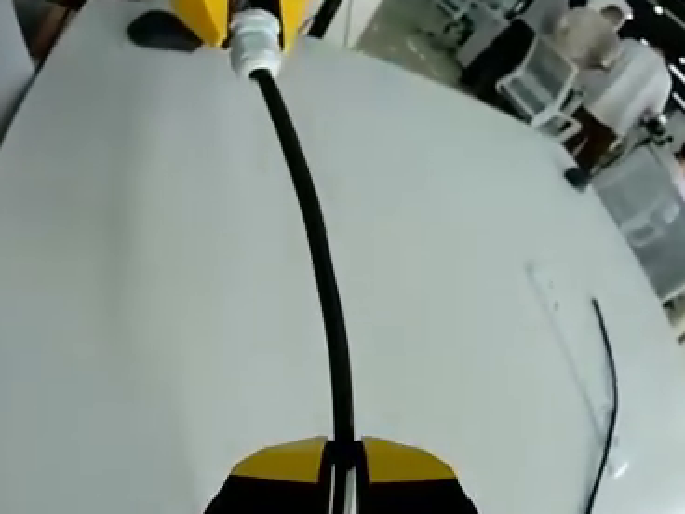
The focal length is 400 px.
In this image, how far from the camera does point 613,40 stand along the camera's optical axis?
2.078 metres

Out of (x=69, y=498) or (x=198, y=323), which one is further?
(x=198, y=323)

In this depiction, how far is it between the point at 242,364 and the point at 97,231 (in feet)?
0.440

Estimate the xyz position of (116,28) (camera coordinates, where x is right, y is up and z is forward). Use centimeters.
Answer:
(-27.9, 28.4, 37.1)

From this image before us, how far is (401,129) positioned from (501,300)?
0.881ft

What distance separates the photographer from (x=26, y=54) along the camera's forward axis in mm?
258

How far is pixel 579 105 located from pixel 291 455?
2.956 meters

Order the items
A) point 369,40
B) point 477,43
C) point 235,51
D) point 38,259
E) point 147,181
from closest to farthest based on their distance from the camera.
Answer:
point 235,51 → point 38,259 → point 147,181 → point 369,40 → point 477,43

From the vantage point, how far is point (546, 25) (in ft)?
7.702

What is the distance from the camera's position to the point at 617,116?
7.096ft

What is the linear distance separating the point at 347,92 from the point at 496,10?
14.467ft

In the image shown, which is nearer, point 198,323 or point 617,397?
point 198,323

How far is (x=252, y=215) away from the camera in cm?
30.7

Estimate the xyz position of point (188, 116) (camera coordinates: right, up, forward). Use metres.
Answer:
(-0.146, 0.134, 0.340)

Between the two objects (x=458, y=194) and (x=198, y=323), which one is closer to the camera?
(x=198, y=323)

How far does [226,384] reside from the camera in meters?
0.220

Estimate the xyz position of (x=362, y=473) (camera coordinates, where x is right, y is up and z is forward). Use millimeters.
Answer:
(5, -54, 88)

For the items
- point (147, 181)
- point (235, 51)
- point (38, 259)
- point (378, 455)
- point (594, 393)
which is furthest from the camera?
point (594, 393)

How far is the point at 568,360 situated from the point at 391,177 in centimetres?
30.4

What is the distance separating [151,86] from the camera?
0.339 meters

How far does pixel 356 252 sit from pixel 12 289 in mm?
267

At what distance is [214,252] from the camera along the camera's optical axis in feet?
0.886

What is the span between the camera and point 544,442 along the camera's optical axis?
1.023 ft
